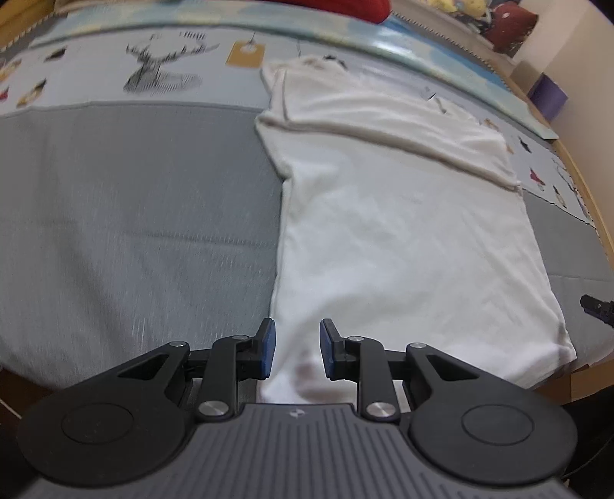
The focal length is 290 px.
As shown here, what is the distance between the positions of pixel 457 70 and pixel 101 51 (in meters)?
1.025

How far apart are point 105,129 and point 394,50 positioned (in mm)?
729

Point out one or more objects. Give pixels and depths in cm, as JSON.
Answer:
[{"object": "white T-shirt", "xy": [403, 230], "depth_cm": 29.4}, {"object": "printed play mat", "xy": [115, 77], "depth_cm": 31.5}]

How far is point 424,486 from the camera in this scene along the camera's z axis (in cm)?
3.5

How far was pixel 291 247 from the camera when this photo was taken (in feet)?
0.816

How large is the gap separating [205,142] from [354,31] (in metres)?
0.638

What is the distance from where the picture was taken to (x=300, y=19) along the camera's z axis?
1.821ft

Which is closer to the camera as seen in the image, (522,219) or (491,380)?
(491,380)

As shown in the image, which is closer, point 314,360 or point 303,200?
point 314,360

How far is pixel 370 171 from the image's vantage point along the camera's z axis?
0.324 m

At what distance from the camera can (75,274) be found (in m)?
0.191

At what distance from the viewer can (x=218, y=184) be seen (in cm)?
27.0

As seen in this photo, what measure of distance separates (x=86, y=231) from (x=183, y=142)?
5.70 inches

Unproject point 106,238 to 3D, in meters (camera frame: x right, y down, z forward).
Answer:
(-0.174, -0.017, 0.214)

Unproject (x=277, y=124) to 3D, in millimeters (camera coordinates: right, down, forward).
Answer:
(-27, -162, 322)

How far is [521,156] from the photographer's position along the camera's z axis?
549 millimetres

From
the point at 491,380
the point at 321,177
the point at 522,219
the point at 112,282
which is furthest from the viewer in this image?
the point at 522,219

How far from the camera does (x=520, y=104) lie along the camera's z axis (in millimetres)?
818
